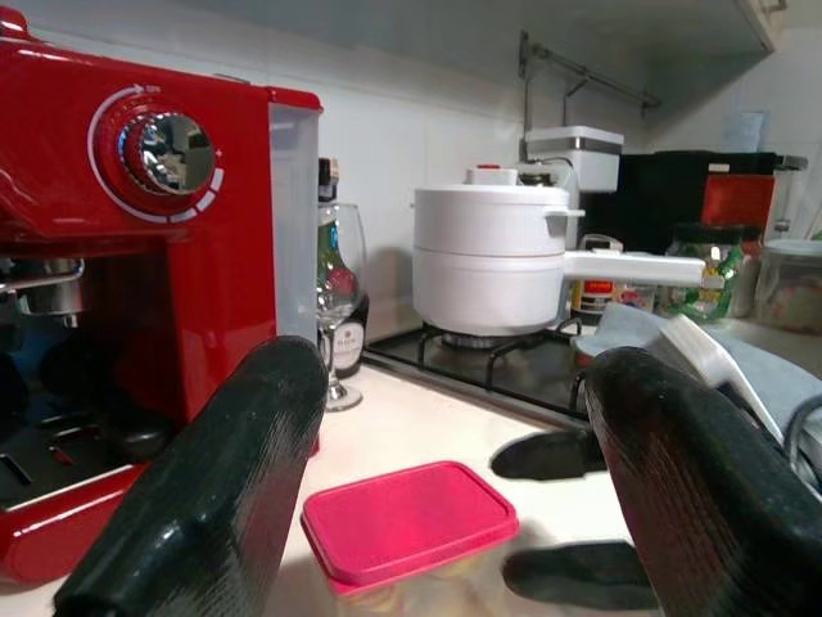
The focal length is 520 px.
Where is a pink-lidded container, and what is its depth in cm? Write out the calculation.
Position in the image: (409, 540)
Edges: (308, 539), (510, 539)
Apparent size = 510 - 308 = 202 px
Real size: about 9.2 cm
Depth = focal length * real size / apparent size = 520 * 9.2 / 202 = 23.7 cm
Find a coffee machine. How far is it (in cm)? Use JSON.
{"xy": [158, 189], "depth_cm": 28.7}
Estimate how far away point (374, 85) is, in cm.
73.1
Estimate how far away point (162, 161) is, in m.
0.279
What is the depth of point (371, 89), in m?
0.730
